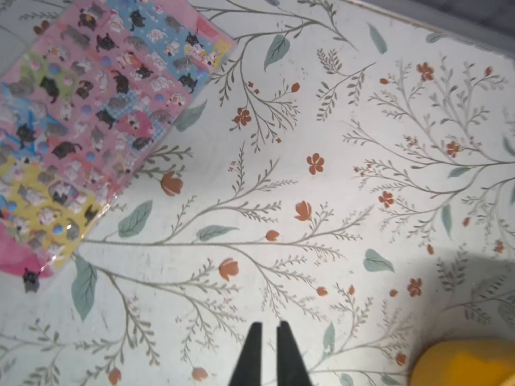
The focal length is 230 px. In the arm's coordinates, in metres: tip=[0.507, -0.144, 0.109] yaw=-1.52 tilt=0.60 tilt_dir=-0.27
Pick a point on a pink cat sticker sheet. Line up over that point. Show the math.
Pink cat sticker sheet: pixel (51, 142)
Spot straight below the gripper: (244, 284)
Error right in the picture ≈ -0.133 m
Error up in the picture ≈ 0.095 m
Picture right, in the arm's axes = (cos(yaw), sin(yaw)) = (cos(-1.52), sin(-1.52)) = (0.051, -0.999)
Picture up, in the arm's axes = (-sin(yaw), cos(yaw)) = (0.999, 0.051)
Move = error right × picture right + error up × picture up = -0.133 × (0.051, -0.999) + 0.095 × (0.999, 0.051) = (0.088, 0.138) m
New position = tip + move = (0.507, -0.144) + (0.088, 0.138) = (0.595, -0.006) m
Length of the move = √(0.088² + 0.138²) = 0.164 m
Lined up to begin with (within 0.02 m)? 0.164 ≥ 0.02, so no
